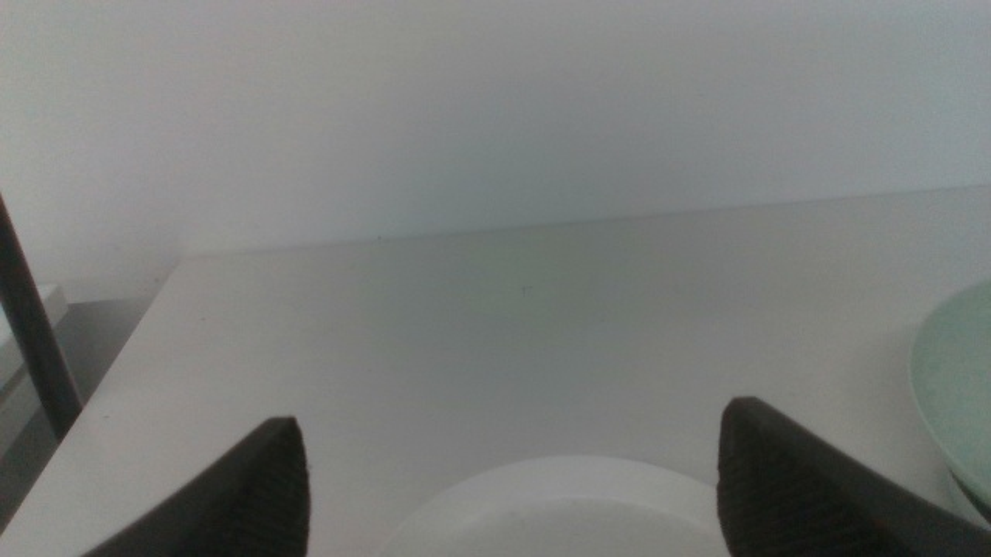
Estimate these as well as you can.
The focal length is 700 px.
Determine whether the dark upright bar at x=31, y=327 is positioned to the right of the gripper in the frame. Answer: No.
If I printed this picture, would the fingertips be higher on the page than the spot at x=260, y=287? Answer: No.
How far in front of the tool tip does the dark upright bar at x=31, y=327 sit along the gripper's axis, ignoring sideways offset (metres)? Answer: 0.271 m.
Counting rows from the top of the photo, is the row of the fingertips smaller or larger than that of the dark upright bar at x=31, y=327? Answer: Larger.
